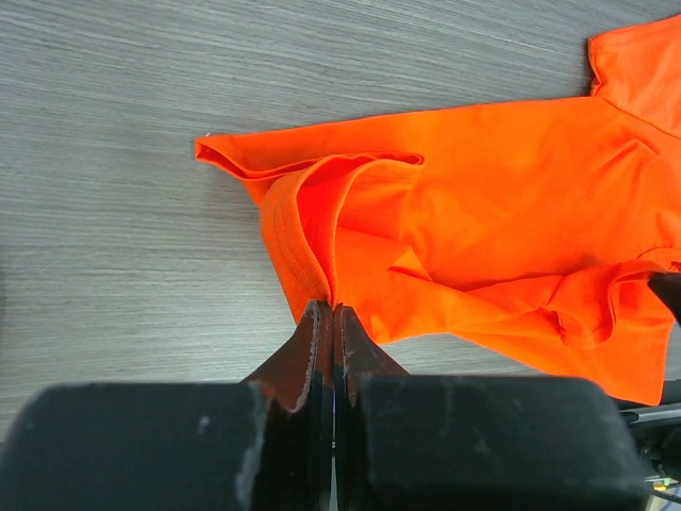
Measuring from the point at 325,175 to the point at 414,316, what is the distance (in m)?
0.138

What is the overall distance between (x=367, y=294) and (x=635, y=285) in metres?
0.283

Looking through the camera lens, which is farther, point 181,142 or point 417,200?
point 417,200

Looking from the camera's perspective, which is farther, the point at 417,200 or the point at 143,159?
the point at 417,200

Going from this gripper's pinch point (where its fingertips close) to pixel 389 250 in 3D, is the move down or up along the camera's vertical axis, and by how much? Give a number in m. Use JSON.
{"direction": "up", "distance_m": 0.024}

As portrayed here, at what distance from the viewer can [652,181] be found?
0.419 meters

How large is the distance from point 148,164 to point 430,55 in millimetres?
230

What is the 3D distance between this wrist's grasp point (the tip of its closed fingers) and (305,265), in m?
0.020

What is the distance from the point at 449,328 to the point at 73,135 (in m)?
0.297

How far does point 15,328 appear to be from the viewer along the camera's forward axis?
0.266 meters

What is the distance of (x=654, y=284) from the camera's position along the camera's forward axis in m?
0.339

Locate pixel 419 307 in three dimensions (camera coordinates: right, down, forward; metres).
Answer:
(0.061, 0.038, 0.324)

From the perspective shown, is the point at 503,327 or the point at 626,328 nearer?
the point at 503,327

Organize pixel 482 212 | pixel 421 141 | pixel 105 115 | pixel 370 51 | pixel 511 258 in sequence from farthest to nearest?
pixel 511 258
pixel 482 212
pixel 421 141
pixel 370 51
pixel 105 115

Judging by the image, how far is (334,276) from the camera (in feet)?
0.495

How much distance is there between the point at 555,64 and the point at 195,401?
44.2cm

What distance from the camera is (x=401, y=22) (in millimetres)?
320

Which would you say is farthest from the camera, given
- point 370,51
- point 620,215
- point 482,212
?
point 620,215

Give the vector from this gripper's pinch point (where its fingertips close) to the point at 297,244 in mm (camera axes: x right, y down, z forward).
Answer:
(-13, -23, 11)

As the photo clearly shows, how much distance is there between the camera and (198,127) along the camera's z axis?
28.3 centimetres

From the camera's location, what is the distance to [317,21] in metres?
0.299

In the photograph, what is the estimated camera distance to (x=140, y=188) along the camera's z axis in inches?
10.92

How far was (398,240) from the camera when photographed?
338 mm

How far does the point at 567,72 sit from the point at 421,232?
0.208 metres

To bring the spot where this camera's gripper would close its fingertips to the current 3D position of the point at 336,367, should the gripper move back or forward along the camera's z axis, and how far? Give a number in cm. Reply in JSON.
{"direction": "back", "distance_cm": 6.4}

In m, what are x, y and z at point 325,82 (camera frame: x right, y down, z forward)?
(-0.012, -0.129, 0.307)

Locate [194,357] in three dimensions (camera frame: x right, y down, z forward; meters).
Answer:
(-0.109, 0.073, 0.308)
